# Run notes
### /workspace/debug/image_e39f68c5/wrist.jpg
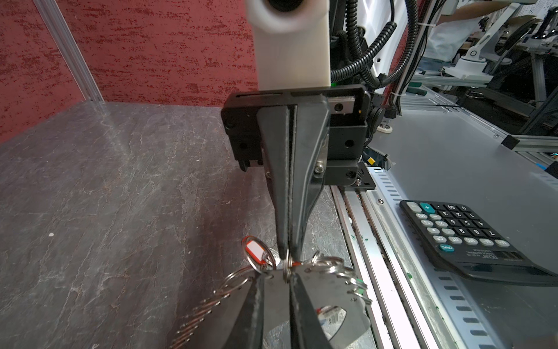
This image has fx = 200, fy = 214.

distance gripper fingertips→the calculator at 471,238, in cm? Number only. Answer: 32
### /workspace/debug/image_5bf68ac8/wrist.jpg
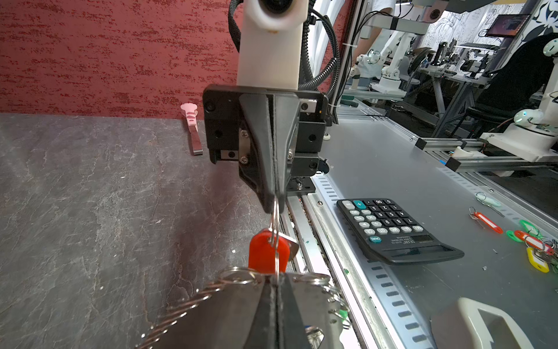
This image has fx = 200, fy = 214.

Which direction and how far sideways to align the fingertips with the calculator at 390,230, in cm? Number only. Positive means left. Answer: -18
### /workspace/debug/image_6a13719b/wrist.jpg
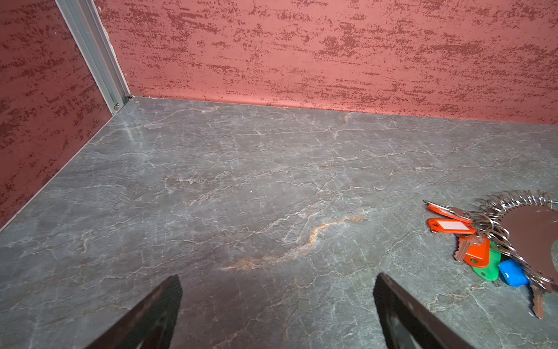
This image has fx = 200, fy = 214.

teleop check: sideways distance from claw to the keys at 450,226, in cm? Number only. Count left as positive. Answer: -21
